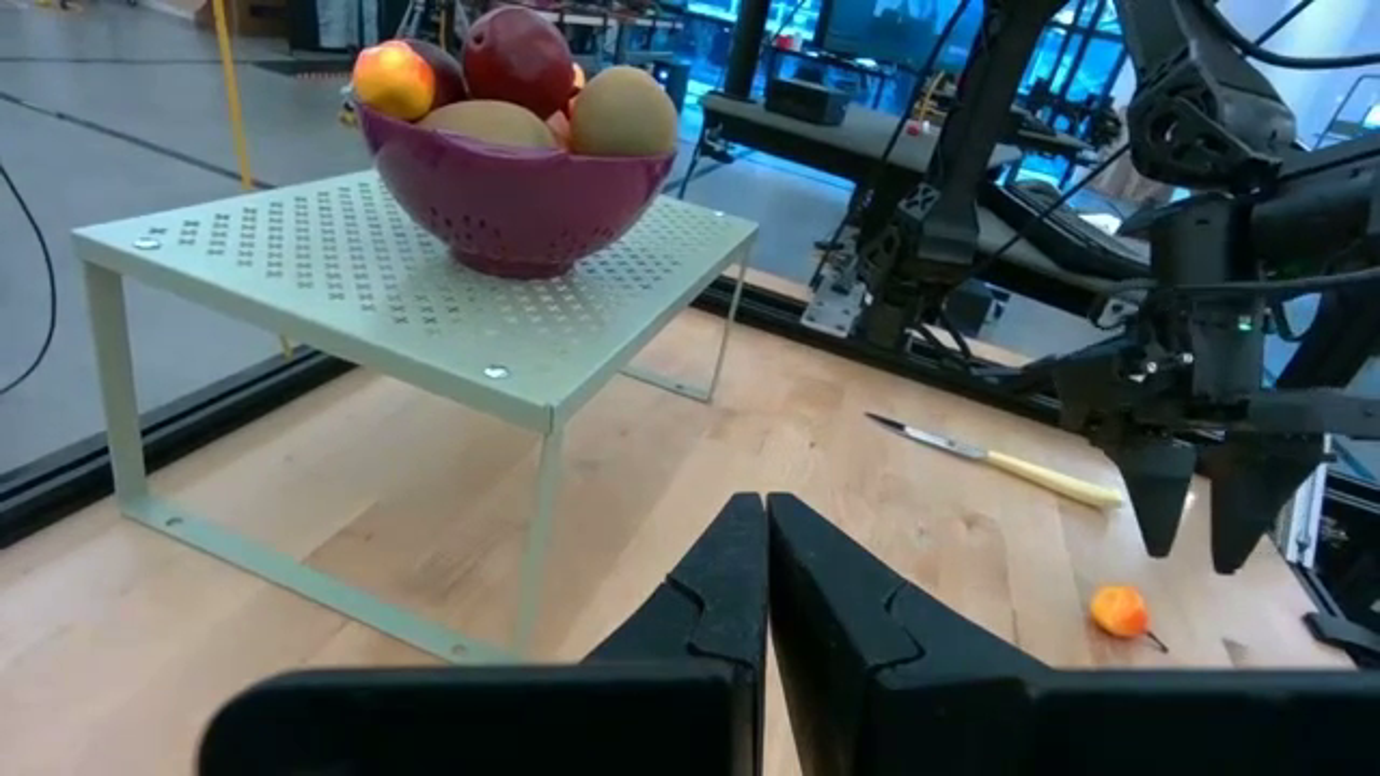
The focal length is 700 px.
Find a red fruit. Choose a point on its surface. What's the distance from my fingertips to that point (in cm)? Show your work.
Where the fingertips would meet: at (760, 517), depth: about 11.0 cm
Red fruit: at (520, 67), depth: about 29.7 cm
Ahead = object depth - fingertip depth = 29.7 - 11.0 = 18.7 cm
Right of the fingertips: about -8.5 cm
Down from the fingertips: about -15.9 cm
Straight-line distance = sqrt(ahead^2 + right^2 + down^2) = sqrt(18.7^2 + (-8.5)^2 + (-15.9)^2) = 26.0 cm
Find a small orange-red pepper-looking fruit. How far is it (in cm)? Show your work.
Pixel: (391, 78)
Opposite edges: (352, 80), (434, 80)
Size in pixels = 434 - 352 = 82 px
Real size: about 3.2 cm
Distance = focal length * real size / size in pixels = 700 * 3.2 / 82 = 27.3 cm
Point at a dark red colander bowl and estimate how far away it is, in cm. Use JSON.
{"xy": [525, 208], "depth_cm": 28.6}
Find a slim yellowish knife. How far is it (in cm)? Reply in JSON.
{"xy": [1089, 494], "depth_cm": 56.2}
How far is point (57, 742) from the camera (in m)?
0.261
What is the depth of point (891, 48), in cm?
115.4
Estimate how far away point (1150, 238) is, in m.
0.415
